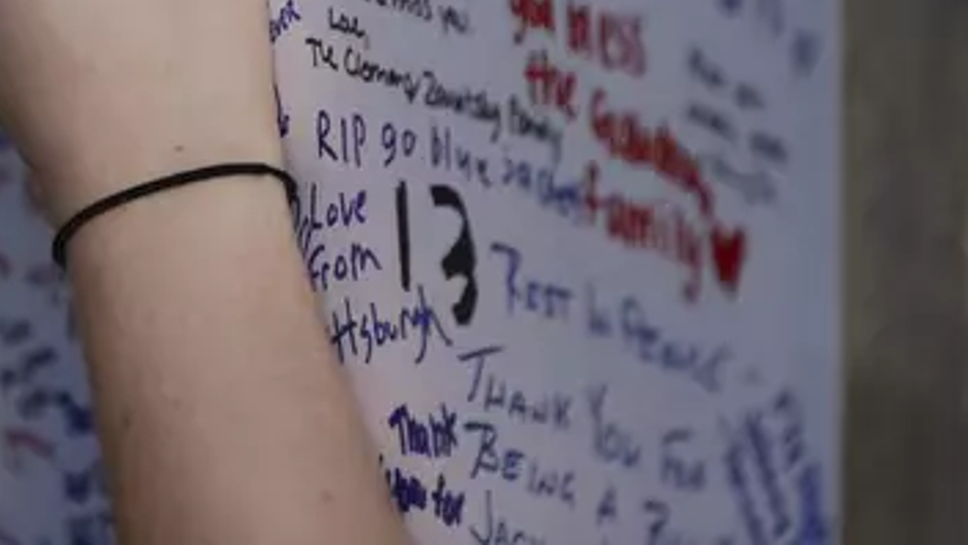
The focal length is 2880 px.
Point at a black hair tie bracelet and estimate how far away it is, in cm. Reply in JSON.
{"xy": [160, 188], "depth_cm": 69.3}
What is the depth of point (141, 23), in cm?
70.6
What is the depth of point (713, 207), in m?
0.887
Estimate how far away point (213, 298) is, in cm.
68.3
